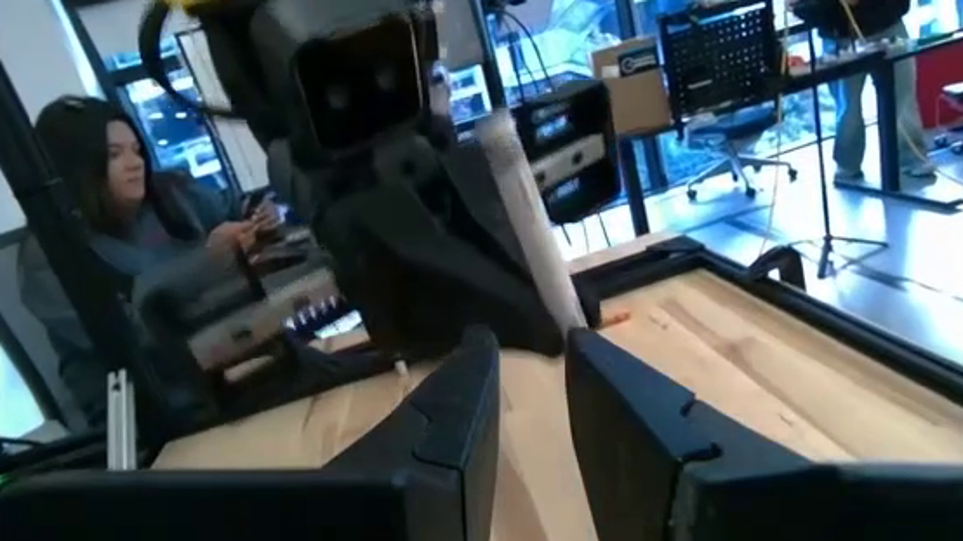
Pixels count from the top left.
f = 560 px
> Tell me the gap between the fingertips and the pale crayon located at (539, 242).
3.3 centimetres
